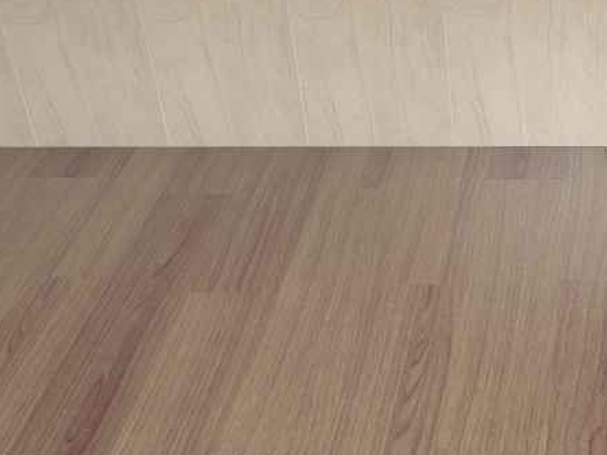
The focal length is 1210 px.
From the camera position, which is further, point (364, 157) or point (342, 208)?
point (364, 157)

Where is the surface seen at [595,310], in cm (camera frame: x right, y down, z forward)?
(47, 14, 194)

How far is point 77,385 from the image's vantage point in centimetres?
196

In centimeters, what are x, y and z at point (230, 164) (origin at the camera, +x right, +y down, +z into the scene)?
(-15, -13, 251)

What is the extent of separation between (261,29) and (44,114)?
54cm

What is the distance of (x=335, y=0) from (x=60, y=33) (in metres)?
0.58

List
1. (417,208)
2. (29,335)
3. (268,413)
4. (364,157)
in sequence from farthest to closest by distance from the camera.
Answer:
(364,157) > (417,208) > (29,335) > (268,413)

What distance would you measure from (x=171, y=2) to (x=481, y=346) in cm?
97

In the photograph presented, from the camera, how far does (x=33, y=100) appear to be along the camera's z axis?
2615mm

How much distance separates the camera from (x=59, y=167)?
259 cm

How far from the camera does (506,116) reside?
2386 mm

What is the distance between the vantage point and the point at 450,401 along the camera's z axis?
1808 mm

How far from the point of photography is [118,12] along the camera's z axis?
8.05ft

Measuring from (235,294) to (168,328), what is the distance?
0.13 m

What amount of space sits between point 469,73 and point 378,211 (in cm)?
33

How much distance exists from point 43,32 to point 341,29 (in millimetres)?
619

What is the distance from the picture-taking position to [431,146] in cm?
246

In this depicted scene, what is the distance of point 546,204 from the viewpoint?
7.31 feet

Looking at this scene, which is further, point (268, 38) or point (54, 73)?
point (54, 73)

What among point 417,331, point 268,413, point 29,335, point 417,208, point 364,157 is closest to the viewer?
point 268,413

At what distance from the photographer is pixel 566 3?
223 cm

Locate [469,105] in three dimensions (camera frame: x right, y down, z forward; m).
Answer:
(0.33, -0.24, 2.39)

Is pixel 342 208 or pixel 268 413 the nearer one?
pixel 268 413
